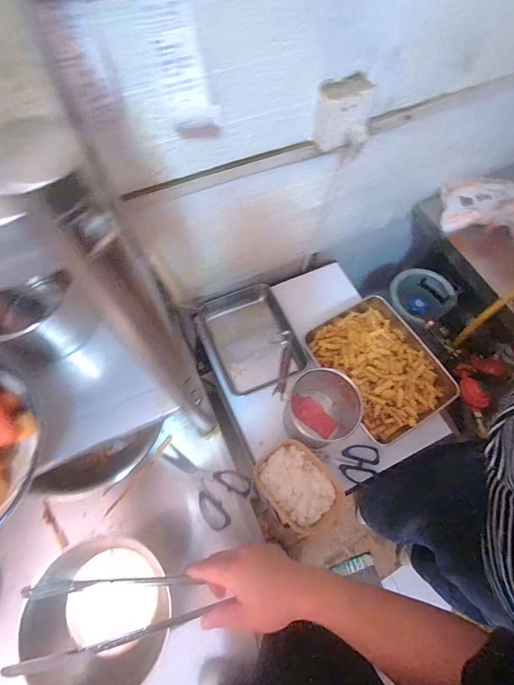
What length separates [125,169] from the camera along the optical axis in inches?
17.53

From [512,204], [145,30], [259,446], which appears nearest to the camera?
[145,30]

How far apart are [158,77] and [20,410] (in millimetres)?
426

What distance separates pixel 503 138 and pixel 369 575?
5.293ft

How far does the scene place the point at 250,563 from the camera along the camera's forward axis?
409 mm

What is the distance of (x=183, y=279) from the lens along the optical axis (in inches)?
30.07

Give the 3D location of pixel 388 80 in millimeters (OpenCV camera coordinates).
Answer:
(222, -444, 571)

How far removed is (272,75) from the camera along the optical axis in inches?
18.98

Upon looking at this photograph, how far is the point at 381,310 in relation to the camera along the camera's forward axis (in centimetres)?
83.1

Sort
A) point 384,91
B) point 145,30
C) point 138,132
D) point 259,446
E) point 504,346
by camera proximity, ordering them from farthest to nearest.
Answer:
point 504,346 > point 259,446 > point 384,91 > point 138,132 > point 145,30

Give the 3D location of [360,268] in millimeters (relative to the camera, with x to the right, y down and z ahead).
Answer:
(338, -243, 1103)

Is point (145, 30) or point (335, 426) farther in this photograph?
point (335, 426)

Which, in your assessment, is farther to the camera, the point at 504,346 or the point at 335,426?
the point at 504,346

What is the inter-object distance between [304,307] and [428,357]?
309mm

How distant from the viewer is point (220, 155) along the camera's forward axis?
537mm

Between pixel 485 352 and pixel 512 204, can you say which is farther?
pixel 485 352

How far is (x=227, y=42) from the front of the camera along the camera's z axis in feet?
1.374

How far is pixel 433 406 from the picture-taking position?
29.08 inches

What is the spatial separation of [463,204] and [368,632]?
3.037 feet

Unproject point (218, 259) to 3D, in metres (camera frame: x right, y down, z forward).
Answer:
(-0.086, -0.184, 0.748)

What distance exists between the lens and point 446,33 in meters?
0.545

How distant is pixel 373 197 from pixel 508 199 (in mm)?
330

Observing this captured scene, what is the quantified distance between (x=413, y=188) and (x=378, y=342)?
1.448 ft
